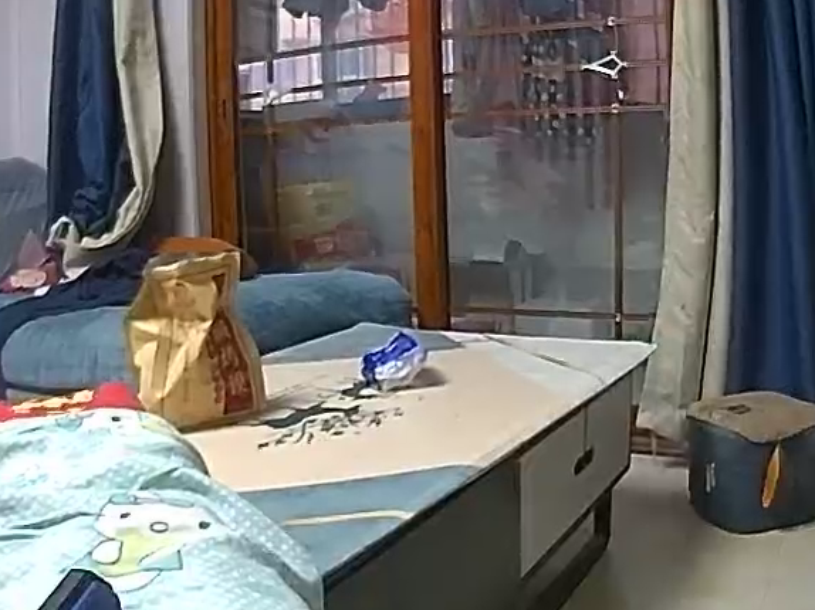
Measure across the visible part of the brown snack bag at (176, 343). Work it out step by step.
Actual span ≈ 17.7 cm
Endpoints: (130, 353), (247, 329)
Apparent span = sqrt((247 - 130)^2 + (353 - 329)^2) = 119 px
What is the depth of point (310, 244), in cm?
301.0
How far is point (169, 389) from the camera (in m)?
1.187
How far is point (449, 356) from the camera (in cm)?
164.2
